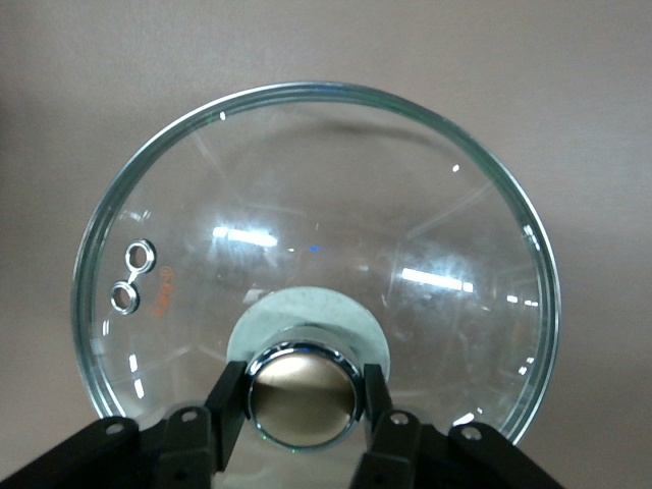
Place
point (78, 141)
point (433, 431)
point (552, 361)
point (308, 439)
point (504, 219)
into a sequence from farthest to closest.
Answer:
point (78, 141) > point (504, 219) > point (552, 361) > point (308, 439) > point (433, 431)

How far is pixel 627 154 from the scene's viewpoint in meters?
0.243

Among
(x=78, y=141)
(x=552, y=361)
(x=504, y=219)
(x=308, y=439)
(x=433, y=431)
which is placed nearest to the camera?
(x=433, y=431)

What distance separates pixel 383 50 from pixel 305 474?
27.3 cm

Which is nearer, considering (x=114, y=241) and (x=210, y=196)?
(x=114, y=241)

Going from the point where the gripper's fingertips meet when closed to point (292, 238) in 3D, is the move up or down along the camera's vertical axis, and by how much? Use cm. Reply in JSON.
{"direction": "up", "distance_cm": 6.9}

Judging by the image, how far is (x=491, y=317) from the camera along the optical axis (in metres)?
0.246

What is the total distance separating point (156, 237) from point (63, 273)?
99 mm

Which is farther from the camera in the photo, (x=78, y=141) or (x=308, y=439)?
(x=78, y=141)

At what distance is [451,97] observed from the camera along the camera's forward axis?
9.39 inches

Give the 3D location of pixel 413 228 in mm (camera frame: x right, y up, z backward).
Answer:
(51, 12, -242)

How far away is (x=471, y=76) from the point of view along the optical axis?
0.772 feet

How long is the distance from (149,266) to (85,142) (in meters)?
0.098

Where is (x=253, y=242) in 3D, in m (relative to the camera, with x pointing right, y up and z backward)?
(-0.047, 0.004, -0.245)

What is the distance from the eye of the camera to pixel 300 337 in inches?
6.12

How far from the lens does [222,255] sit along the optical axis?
0.798 feet

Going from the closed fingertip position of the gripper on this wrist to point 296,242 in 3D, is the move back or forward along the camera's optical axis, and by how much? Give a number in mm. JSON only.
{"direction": "forward", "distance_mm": 85}

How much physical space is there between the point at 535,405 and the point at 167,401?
0.210 m

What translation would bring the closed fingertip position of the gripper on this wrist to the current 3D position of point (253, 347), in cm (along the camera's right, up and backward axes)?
(-2.3, 1.9, -0.9)

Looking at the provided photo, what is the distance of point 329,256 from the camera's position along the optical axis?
9.83 inches

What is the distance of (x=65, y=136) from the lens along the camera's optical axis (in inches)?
9.92

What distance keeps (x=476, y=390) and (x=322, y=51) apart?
0.231 meters

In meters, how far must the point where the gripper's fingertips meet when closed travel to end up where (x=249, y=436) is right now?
0.119

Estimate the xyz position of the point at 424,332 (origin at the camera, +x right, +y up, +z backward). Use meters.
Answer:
(0.061, -0.054, -0.252)

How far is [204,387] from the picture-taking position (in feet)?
0.826

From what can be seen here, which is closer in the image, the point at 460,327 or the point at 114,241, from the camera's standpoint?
the point at 114,241

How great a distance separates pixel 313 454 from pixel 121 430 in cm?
17.8
